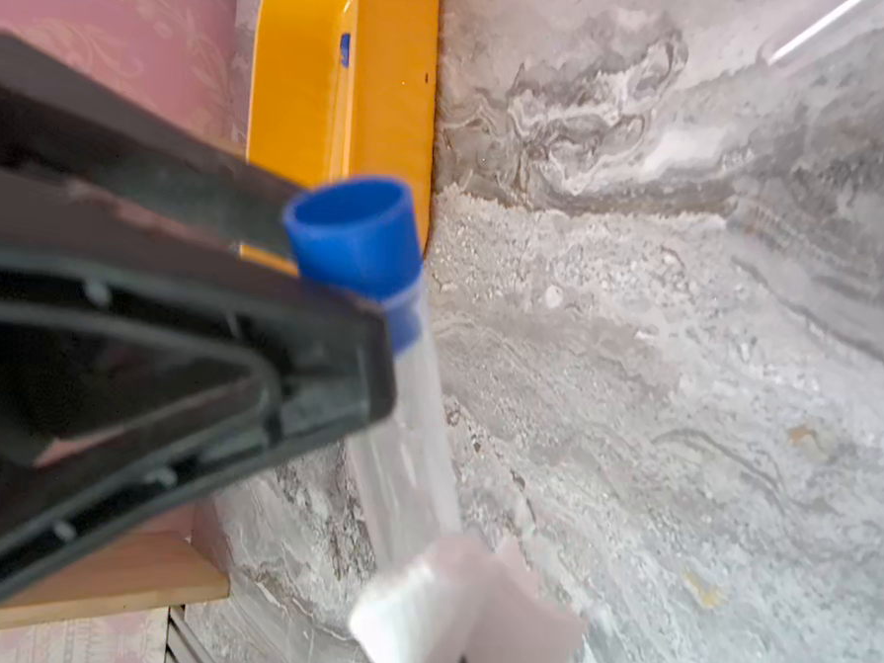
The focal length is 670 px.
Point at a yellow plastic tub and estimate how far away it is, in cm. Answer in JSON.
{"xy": [312, 79], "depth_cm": 51.0}
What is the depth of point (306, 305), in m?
0.074
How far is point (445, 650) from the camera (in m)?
0.083
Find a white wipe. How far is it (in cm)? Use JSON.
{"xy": [456, 606], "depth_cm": 8.5}
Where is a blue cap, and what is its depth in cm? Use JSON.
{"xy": [352, 222], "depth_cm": 8.3}
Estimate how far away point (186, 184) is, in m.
0.092
